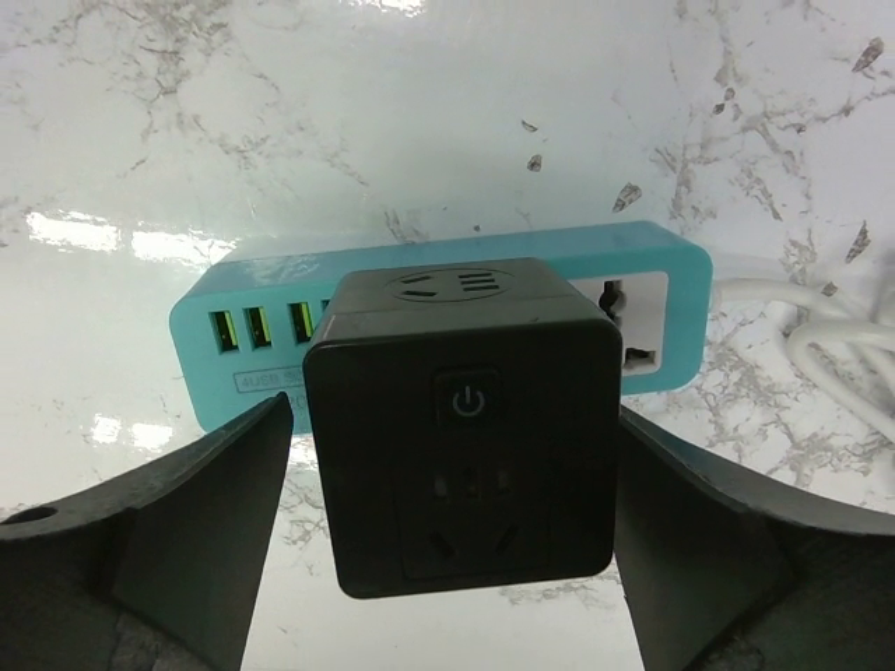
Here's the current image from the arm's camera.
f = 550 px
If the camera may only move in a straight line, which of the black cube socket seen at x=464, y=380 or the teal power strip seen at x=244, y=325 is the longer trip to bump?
the teal power strip
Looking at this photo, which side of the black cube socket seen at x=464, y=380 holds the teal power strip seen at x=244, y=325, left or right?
left
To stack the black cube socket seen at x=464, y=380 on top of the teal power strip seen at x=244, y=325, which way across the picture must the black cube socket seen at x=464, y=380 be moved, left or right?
left
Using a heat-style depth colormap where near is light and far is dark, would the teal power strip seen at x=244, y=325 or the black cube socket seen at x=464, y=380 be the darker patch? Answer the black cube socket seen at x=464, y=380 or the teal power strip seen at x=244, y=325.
the teal power strip
